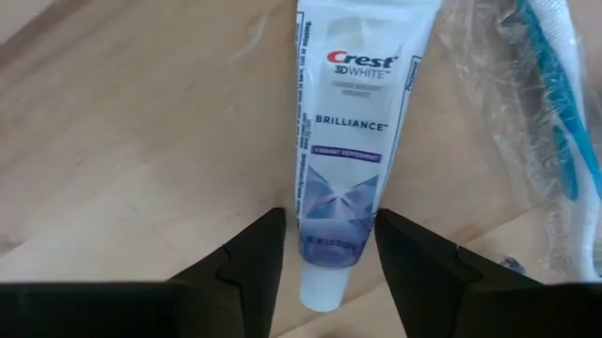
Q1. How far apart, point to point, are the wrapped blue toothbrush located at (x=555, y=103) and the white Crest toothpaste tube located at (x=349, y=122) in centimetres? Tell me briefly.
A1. Roughly 6.5 cm in a straight line.

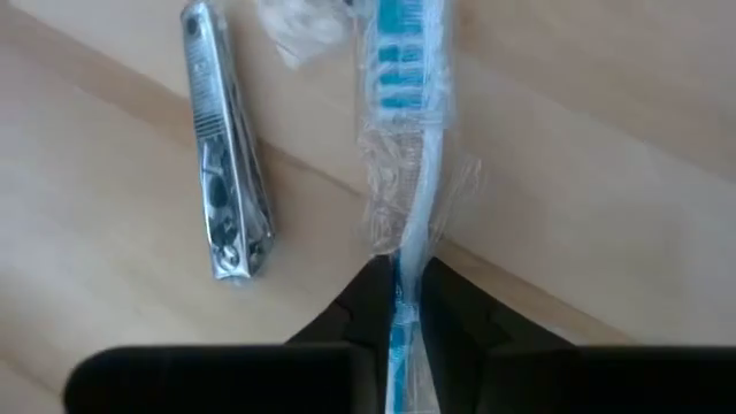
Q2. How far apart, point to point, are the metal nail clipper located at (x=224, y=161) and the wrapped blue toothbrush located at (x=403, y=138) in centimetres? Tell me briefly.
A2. Roughly 5.1 cm in a straight line.

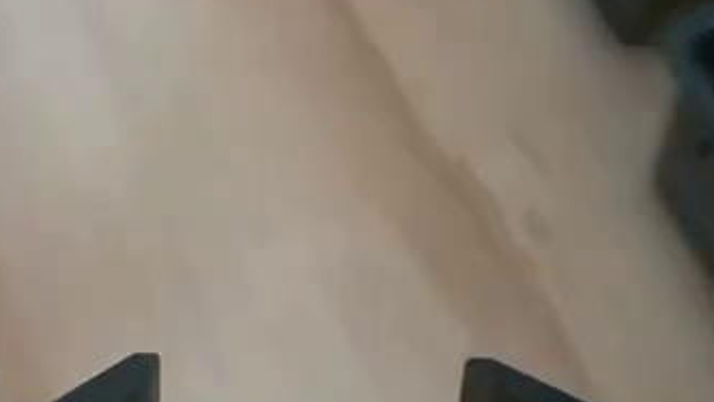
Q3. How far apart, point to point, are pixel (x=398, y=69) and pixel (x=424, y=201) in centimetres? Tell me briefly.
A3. Roughly 4.1 cm in a straight line.

